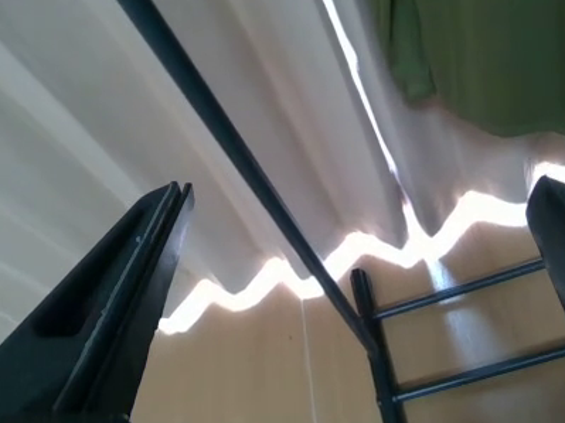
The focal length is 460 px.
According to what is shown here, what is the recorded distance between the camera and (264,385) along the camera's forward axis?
0.971 m

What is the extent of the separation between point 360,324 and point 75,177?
22.19 inches

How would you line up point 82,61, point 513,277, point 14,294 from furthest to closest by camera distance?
point 14,294 > point 513,277 > point 82,61

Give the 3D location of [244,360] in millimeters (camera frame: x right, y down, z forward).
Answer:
(-86, 330, 1029)

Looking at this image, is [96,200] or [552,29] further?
[96,200]

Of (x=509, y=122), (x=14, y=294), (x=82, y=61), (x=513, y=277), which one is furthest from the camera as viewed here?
(x=14, y=294)

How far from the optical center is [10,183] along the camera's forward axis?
0.823 metres

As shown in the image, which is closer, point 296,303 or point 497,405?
point 497,405

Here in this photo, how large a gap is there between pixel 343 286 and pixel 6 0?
772 mm

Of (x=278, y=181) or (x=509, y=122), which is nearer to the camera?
(x=509, y=122)

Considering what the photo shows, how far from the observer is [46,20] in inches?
24.57

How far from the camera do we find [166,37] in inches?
13.52

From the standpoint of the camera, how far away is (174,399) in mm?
1051

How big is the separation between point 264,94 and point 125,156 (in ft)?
0.811

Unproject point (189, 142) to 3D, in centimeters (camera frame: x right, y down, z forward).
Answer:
(-16.4, -12.1, 82.3)

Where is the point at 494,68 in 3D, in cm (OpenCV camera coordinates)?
(22.4, -15.2, 47.2)

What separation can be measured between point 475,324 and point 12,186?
2.846 ft

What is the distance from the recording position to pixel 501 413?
73.9 cm

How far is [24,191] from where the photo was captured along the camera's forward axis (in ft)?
2.759

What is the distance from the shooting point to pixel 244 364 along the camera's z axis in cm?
102.4

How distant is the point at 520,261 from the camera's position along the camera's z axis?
88.1 cm

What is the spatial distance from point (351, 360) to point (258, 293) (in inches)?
11.65

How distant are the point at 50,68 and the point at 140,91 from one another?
12.6 centimetres
